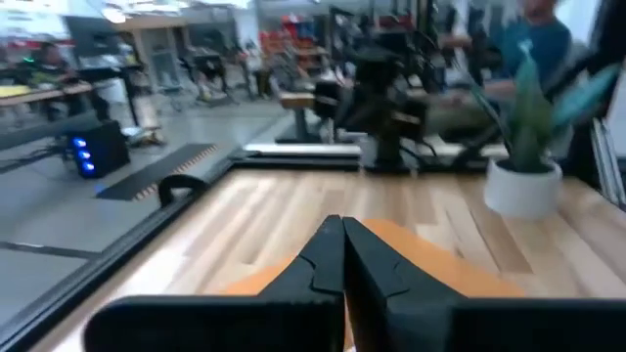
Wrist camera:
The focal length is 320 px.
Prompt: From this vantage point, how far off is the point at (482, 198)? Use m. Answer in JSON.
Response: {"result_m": 0.570}

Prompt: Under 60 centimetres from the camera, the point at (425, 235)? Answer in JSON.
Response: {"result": true}

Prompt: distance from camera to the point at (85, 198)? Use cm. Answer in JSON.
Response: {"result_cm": 285.5}

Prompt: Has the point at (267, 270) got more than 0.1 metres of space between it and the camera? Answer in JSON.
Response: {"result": true}

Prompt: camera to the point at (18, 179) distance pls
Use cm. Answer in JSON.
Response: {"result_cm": 336.0}

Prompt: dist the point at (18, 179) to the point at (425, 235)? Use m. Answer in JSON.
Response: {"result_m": 4.423}

